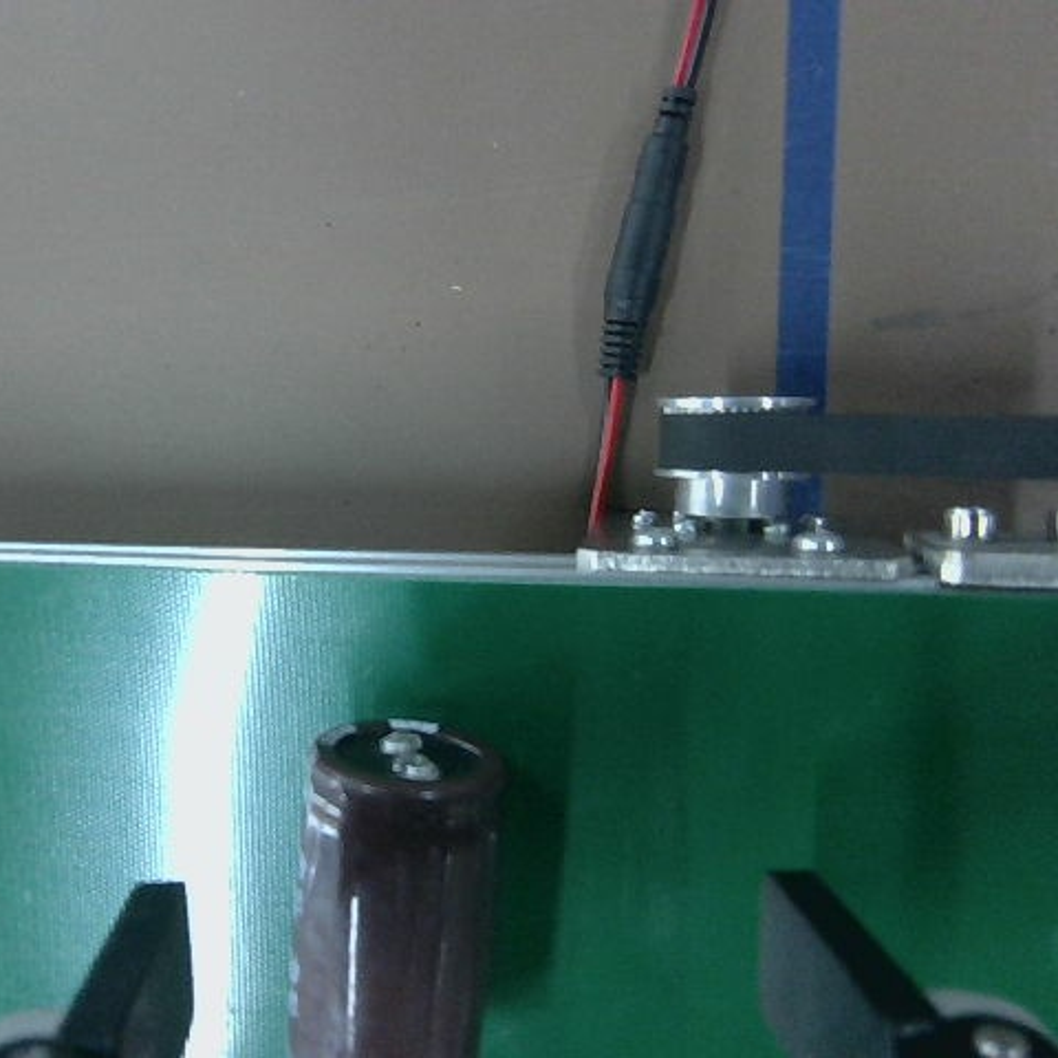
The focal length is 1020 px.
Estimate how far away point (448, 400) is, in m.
0.231
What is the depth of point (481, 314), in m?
0.228
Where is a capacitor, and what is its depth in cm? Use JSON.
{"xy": [404, 792], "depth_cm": 14.7}
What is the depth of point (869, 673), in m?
0.155
